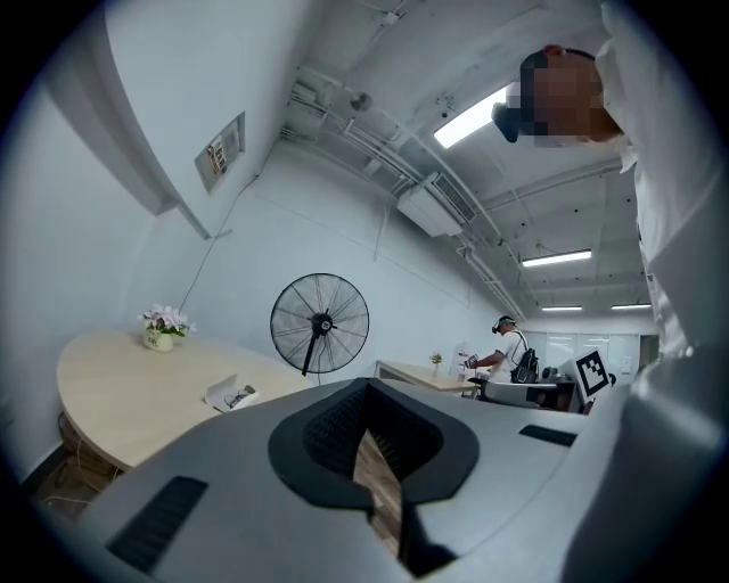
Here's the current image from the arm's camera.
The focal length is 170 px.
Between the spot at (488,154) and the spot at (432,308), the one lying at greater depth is the spot at (432,308).
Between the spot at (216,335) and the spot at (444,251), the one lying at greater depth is the spot at (444,251).
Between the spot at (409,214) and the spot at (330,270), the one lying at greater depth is the spot at (409,214).
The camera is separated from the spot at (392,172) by 2.07 m.
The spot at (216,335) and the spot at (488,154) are 3.73 m apart.
